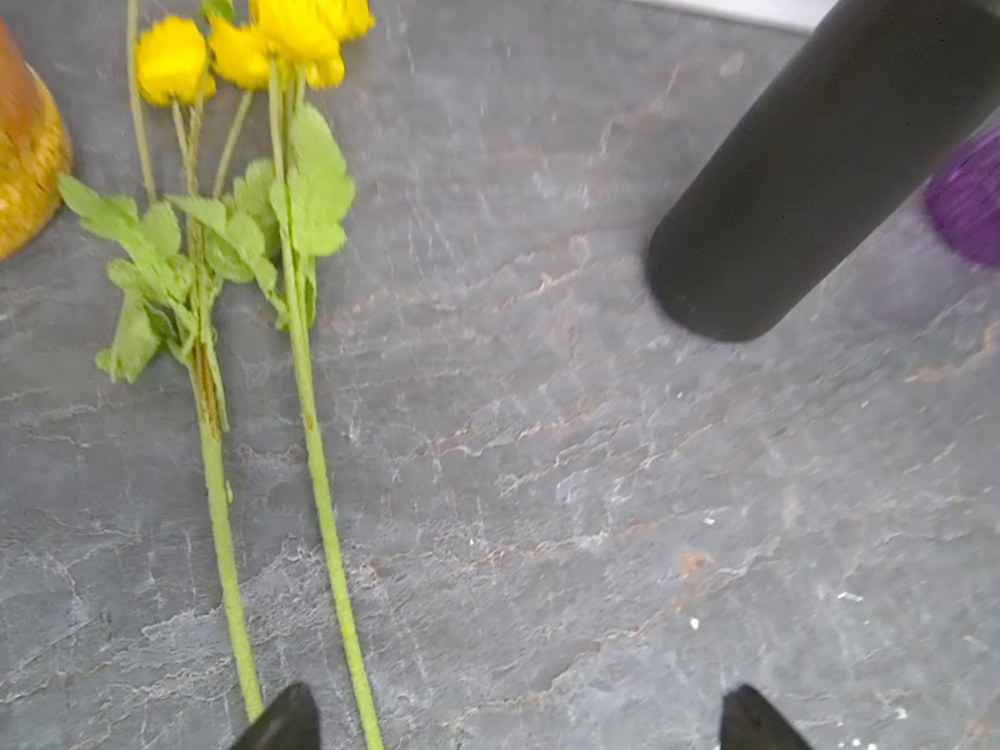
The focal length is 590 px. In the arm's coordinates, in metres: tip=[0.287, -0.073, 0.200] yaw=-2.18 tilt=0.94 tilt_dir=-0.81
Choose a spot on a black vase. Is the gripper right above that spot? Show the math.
Black vase: at (924, 48)
Spot straight below the gripper: (410, 683)
Gap right in the image ≈ 0.157 m
Gap up in the image ≈ 0.198 m
Image right, in the arm's axes = (cos(yaw), sin(yaw)) = (cos(-2.18), sin(-2.18)) = (-0.572, -0.820)
Image up, in the arm's axes = (-sin(yaw), cos(yaw)) = (0.820, -0.572)
Move = gap right × image right + gap up × image up = 0.157 × (-0.572, -0.820) + 0.198 × (0.820, -0.572) = (0.073, -0.242) m
Goal = tip + move = (0.287, -0.073) + (0.073, -0.242) = (0.360, -0.315) m
Distance to move = √(0.073² + (-0.242)²) = 0.253 m
Lined up (within 0.02 m)? 0.253 ≥ 0.02, so no
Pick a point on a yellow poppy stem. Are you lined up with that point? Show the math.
Yellow poppy stem: at (137, 111)
Spot straight below the gripper: (410, 683)
Gap right in the image ≈ -0.167 m
Gap up in the image ≈ 0.260 m
Image right, in the arm's axes = (cos(yaw), sin(yaw)) = (cos(-2.18), sin(-2.18)) = (-0.572, -0.820)
Image up, in the arm's axes = (-sin(yaw), cos(yaw)) = (0.820, -0.572)
Move = gap right × image right + gap up × image up = -0.167 × (-0.572, -0.820) + 0.260 × (0.820, -0.572) = (0.309, -0.012) m
Goal = tip + move = (0.287, -0.073) + (0.309, -0.012) = (0.596, -0.085) m
Distance to move = √(0.309² + (-0.012)²) = 0.309 m
Lined up (within 0.02 m)? 0.309 ≥ 0.02, so no
